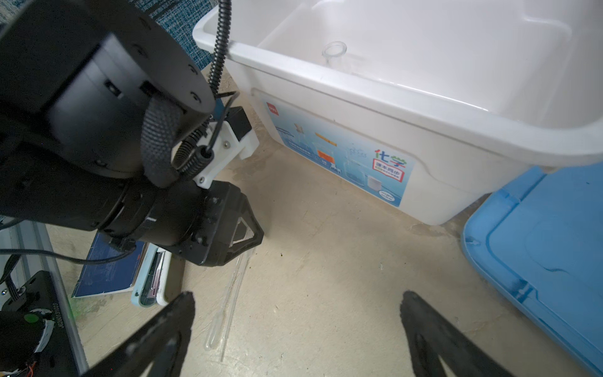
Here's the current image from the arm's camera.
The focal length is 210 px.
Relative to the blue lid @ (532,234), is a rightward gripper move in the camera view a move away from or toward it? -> toward
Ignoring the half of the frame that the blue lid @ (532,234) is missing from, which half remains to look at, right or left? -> right
